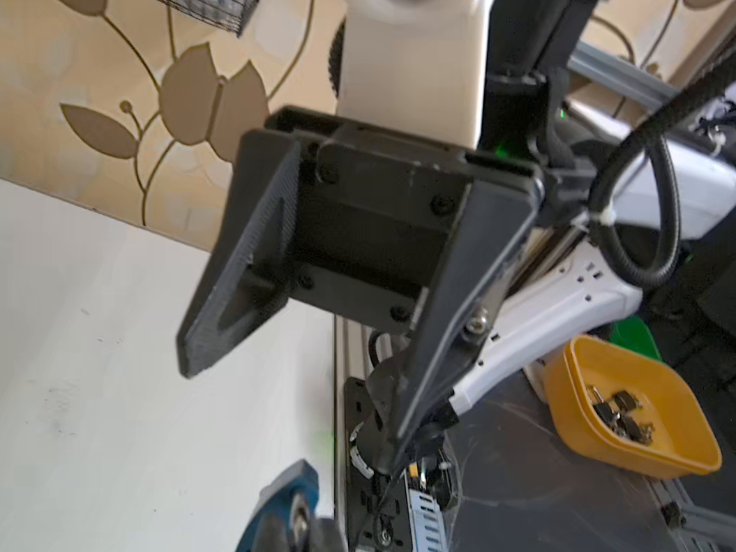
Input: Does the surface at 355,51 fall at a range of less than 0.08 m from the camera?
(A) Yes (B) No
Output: (B)
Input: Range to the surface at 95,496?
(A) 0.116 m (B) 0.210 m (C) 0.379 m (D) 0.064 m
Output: (C)
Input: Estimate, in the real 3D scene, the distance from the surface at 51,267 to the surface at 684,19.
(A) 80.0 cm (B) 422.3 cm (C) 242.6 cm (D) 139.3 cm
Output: (A)
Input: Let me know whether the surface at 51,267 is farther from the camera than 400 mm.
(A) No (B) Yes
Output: (B)
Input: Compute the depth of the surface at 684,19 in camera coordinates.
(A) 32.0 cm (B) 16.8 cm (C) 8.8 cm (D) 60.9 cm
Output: (D)
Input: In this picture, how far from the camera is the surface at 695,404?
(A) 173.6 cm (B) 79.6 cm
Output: (B)
